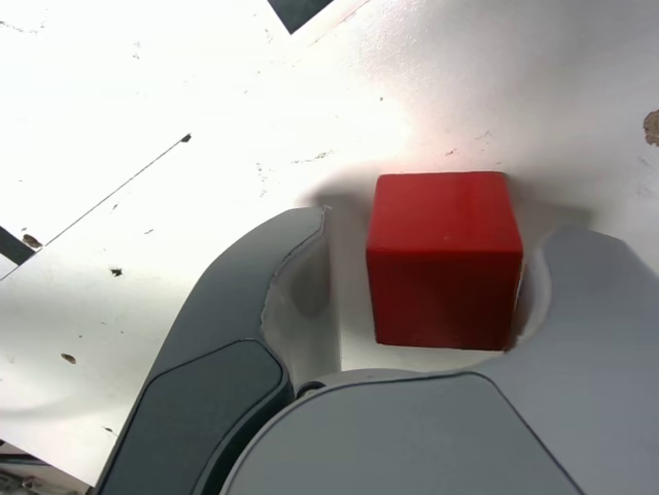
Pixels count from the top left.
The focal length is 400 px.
[request] Once the picture is given a quarter turn to the right, is the straight black strip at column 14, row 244 positioned higher or lower than the red cube at column 445, row 242? Format: JSON
[reply] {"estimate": "higher"}
[request] Between the red cube at column 445, row 242 and the straight black strip, which has the larger pixel column number, counting from the image's left edge: the straight black strip or the red cube at column 445, row 242? Format: JSON
[reply] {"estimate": "the red cube"}
[request] Were both items moved onto the same ray from the camera without changing their distances, which would be the occluded one, the red cube at column 445, row 242 or the straight black strip? Format: JSON
[reply] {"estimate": "the straight black strip"}
[request] Which would a tape measure from the camera show a bigger reading for, the red cube at column 445, row 242 or the straight black strip? Format: JSON
[reply] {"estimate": "the straight black strip"}
